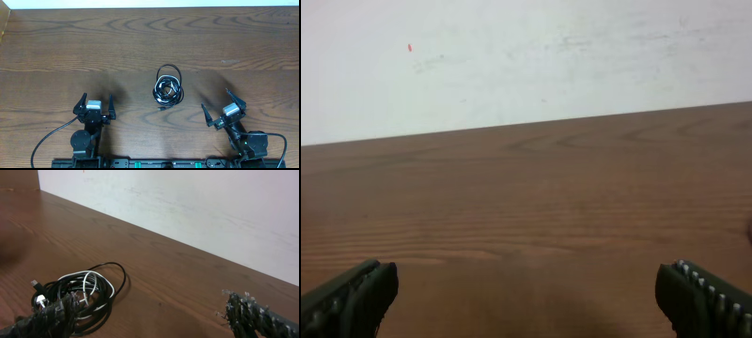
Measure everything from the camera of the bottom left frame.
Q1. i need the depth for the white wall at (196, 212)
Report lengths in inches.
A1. Roughly 22.1 inches.

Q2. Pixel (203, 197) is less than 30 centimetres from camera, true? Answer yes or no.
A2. no

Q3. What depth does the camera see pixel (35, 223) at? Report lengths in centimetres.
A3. That's 52.1 centimetres.

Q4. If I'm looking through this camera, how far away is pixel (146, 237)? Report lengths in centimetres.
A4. It's about 60.6 centimetres away.

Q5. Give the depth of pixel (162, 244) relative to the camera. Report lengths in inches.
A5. About 22.6 inches.

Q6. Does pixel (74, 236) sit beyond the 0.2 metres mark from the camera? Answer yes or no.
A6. yes

